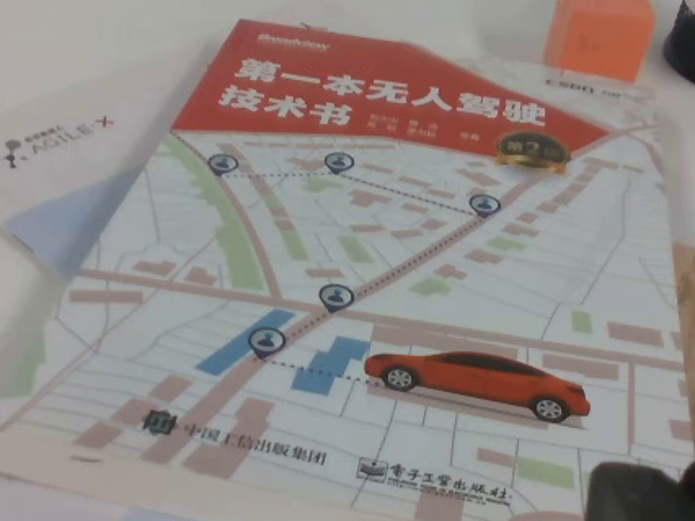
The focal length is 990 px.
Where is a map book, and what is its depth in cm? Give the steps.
Pixel: (366, 324)
Opposite edges: (103, 229), (682, 368)
Size in the image = √((682 - 103)² + (368 - 229)²) = 595 px
True size ≈ 18.9 cm
Depth = focal length × true size / size in the image = 990 × 18.9 / 595 = 31.4 cm
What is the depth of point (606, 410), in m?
0.273
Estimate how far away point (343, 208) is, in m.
0.354
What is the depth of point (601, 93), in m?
0.422
